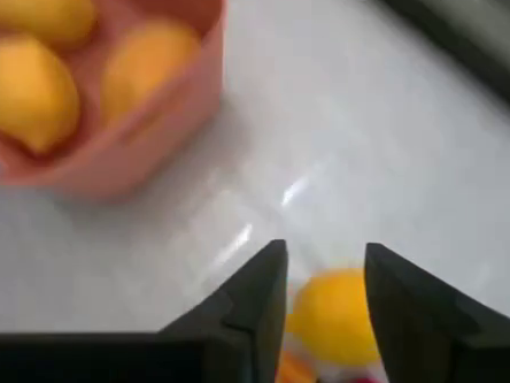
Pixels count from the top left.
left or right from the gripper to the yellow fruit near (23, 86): left
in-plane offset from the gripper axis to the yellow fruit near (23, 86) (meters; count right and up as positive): [-0.159, 0.038]
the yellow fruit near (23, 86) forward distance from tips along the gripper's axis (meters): 0.114
